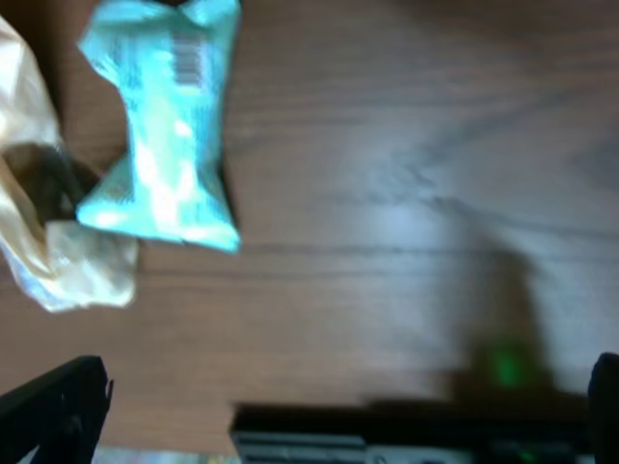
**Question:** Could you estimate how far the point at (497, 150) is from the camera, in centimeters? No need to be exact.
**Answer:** 20 cm.

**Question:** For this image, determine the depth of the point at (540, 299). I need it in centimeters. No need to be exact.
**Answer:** 23 cm.

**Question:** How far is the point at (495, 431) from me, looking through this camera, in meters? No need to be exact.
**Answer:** 0.27 m.

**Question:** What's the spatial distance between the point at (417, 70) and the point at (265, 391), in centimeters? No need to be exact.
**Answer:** 24 cm.

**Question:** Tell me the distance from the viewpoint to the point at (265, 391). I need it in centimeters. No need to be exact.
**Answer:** 31 cm.

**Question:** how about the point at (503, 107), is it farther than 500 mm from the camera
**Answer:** Nope.

